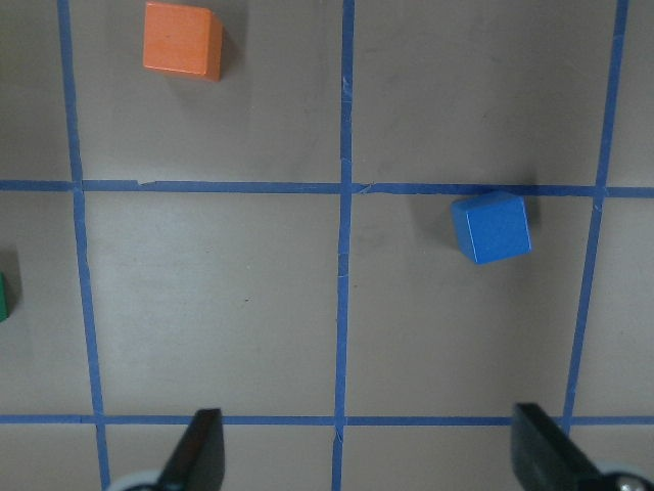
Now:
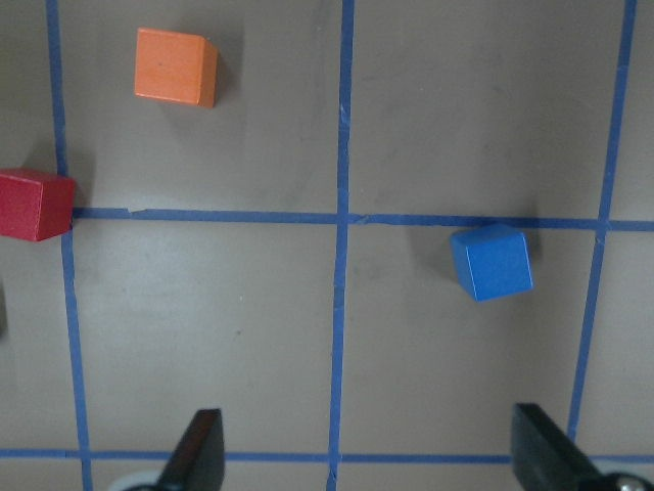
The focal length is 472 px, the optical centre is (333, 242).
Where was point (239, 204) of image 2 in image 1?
[245, 174]
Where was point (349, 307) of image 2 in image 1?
[353, 275]
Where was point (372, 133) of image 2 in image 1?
[374, 104]
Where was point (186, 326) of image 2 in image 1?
[196, 295]
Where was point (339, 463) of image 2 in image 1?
[345, 426]
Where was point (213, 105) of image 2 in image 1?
[218, 78]
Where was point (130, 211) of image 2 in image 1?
[139, 183]
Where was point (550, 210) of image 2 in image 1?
[548, 177]
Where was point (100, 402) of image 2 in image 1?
[114, 369]
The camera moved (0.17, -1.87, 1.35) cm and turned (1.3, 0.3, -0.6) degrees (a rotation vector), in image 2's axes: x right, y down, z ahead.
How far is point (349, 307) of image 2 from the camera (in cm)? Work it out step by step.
Match in image 1: (353, 275)
Lens distortion: small
Corrected for the turn = (353, 275) rotated by (-1.3, -0.3, 0.6) degrees = (350, 286)
Shift in y = 286 - 307 = -21 px
Pixels from centre = 286 - 242 = 44 px
Depth = (focal length * move down - pixels from centre * move ahead) / shift = (472 * (-1.87) - 44 * 1.35) / (-21) = (-882.64 - 59.4) / (-21) = -942.04 / (-21) = 44.9 cm
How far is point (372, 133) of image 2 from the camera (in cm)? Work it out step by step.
Match in image 1: (374, 104)
Lens distortion: small
Corrected for the turn = (374, 104) rotated by (-1.3, -0.3, 0.6) degrees = (373, 116)
Shift in y = 116 - 133 = -17 px
Pixels from centre = 116 - 242 = -126 px
Depth = (focal length * move down - pixels from centre * move ahead) / shift = (472 * (-1.87) - (-126) * 1.35) / (-17) = (-882.64 - (-170.1)) / (-17) = -712.54 / (-17) = 41.9 cm
